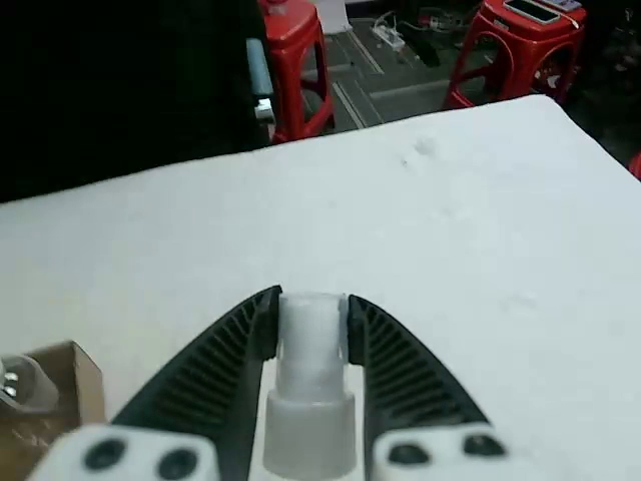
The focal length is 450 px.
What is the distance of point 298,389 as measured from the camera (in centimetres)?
12.4

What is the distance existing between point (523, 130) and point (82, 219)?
0.490 metres

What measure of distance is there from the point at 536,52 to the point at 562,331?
48.07 inches

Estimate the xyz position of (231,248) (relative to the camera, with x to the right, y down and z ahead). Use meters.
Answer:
(-0.091, 0.007, 0.425)

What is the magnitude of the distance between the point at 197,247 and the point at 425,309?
0.215 metres

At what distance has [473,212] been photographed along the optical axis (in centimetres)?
45.3

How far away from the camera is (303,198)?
463 millimetres

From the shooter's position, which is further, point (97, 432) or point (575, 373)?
point (575, 373)

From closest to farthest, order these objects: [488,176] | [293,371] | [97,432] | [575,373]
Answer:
[97,432], [293,371], [575,373], [488,176]

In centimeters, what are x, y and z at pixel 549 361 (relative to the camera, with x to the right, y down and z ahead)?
(17.5, 9.5, 35.8)

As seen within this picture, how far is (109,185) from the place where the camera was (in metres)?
0.468

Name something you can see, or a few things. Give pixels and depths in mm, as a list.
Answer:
- box (75, 376): 299 mm

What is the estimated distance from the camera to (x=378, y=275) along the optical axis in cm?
40.7

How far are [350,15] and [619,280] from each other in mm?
2150

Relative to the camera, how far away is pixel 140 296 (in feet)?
1.283

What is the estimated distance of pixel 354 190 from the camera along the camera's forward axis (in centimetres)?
47.1

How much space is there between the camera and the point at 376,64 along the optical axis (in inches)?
78.22

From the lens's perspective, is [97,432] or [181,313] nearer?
[97,432]
